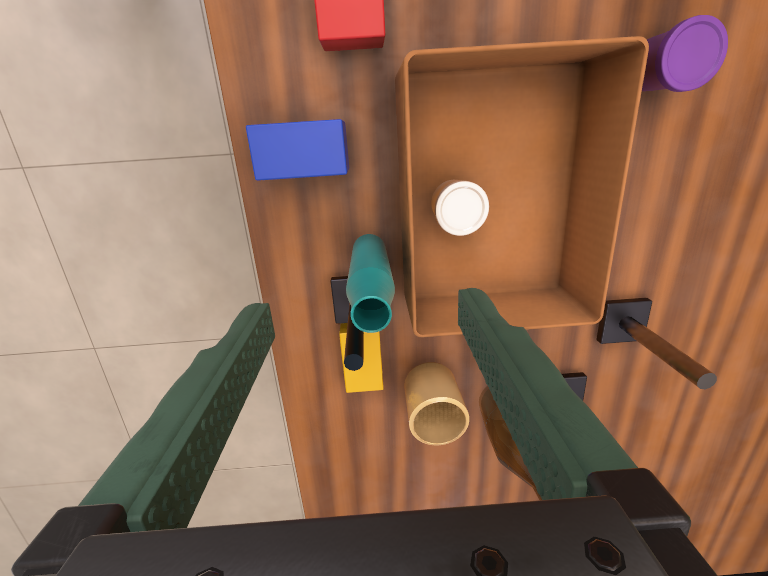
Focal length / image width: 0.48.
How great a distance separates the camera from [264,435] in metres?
1.503

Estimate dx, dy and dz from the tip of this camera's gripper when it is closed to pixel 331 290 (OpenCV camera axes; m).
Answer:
(-0.056, -0.008, 0.301)

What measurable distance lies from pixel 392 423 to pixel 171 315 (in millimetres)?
1041

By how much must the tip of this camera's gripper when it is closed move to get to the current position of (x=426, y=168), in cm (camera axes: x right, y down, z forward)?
(5.6, -14.5, 26.1)

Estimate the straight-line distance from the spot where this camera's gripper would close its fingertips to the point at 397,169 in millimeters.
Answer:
302

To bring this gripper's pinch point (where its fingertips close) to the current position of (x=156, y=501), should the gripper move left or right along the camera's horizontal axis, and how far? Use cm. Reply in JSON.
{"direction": "left", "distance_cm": 3.7}

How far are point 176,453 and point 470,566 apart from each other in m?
0.068

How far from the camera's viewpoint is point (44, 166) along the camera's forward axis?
110.5 cm

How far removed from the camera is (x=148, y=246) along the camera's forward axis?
1.205 meters

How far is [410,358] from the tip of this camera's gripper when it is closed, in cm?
37.0

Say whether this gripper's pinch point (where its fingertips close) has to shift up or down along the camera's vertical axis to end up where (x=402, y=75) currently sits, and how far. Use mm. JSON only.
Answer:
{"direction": "up", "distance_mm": 188}

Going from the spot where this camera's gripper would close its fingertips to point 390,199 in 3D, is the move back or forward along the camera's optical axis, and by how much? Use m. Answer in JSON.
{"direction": "forward", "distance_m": 0.276}

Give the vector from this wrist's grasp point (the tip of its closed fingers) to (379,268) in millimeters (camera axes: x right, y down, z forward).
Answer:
(4, -28, 171)

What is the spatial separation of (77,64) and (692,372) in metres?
1.460

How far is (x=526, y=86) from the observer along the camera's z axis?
402mm

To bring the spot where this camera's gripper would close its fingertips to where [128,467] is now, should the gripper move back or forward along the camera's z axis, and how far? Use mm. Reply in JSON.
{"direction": "back", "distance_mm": 86}

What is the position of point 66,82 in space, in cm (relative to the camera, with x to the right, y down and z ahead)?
(-85.6, -55.4, 103.0)

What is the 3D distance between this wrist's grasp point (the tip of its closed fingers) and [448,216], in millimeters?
260

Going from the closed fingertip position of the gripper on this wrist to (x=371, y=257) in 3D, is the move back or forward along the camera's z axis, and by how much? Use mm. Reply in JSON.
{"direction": "forward", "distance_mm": 197}

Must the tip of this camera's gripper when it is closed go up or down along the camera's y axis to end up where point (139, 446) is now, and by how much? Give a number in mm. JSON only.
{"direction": "down", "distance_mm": 25}
